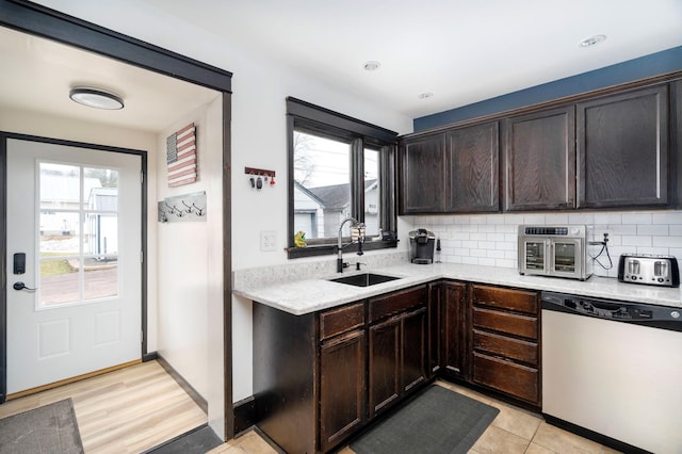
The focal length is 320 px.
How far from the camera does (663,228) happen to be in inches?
93.4

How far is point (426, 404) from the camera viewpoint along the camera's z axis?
2496mm

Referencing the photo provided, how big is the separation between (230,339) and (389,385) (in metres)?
1.16

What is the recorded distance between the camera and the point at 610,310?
2.01 meters

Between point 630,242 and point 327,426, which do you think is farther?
point 630,242

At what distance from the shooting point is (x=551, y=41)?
7.09 feet

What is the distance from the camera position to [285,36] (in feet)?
6.86

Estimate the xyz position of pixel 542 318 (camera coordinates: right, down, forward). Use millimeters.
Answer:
(1435, 648, 2271)

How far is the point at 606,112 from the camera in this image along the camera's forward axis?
2.31 metres

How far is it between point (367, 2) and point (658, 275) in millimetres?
2615

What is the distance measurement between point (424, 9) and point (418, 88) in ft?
3.71

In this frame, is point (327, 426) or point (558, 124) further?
point (558, 124)

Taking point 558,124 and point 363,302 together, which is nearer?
point 363,302

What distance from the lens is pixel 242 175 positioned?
7.29 feet

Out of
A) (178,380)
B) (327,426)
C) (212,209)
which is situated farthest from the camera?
(178,380)

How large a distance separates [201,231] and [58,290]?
61.9 inches

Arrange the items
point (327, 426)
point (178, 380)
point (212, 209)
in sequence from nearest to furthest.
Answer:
point (327, 426), point (212, 209), point (178, 380)

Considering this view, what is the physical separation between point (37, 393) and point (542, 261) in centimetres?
433

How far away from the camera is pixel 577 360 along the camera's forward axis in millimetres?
2123

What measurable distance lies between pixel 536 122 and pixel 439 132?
860 mm

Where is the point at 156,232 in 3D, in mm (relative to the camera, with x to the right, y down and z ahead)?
(-1931, 61, 3338)

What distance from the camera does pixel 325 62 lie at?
242 cm

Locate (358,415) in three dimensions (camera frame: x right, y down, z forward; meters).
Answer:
(0.11, 1.20, 2.05)
